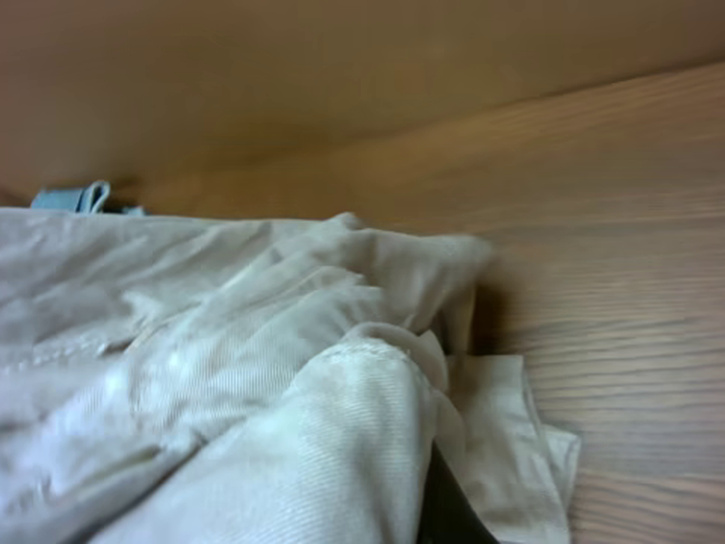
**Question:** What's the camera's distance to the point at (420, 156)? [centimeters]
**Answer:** The camera is 57.4 centimeters from the point at (420, 156).

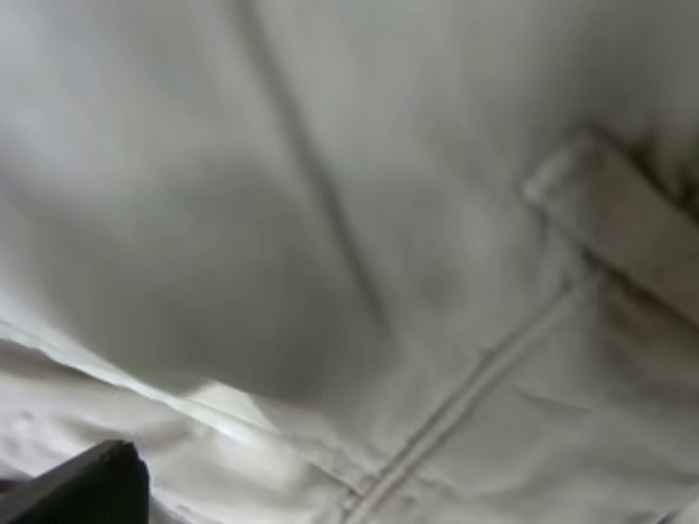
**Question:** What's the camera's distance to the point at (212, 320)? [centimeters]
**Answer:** The camera is 13.8 centimeters from the point at (212, 320).

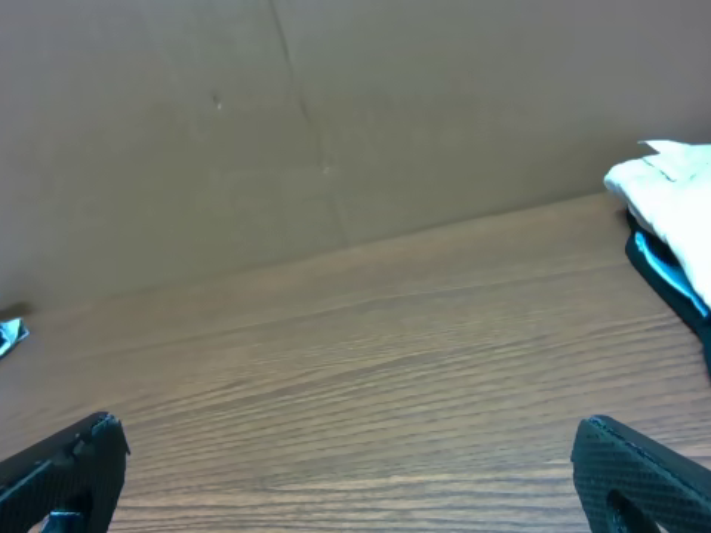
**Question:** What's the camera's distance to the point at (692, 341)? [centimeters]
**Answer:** The camera is 33.7 centimeters from the point at (692, 341).

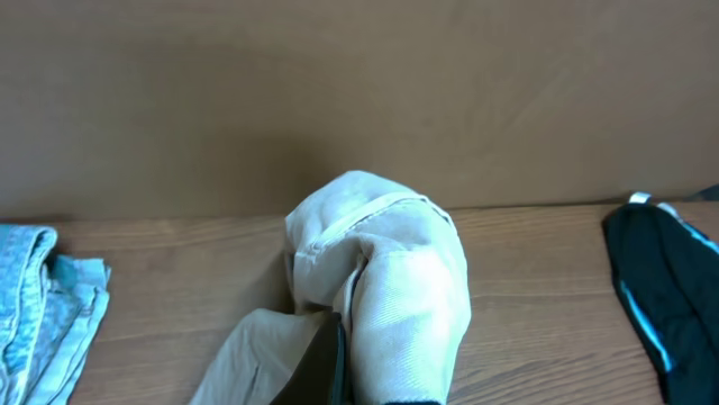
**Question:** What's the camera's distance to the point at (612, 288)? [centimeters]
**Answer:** The camera is 61.6 centimeters from the point at (612, 288).

